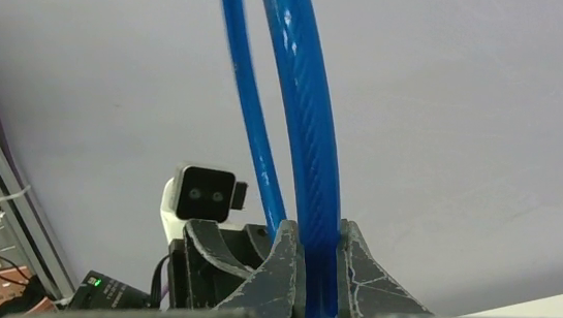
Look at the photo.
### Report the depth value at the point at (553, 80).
58.8 centimeters

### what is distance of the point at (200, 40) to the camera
58.8 centimeters

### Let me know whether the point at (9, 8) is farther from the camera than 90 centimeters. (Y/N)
N

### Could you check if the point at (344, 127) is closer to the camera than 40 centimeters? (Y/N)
N

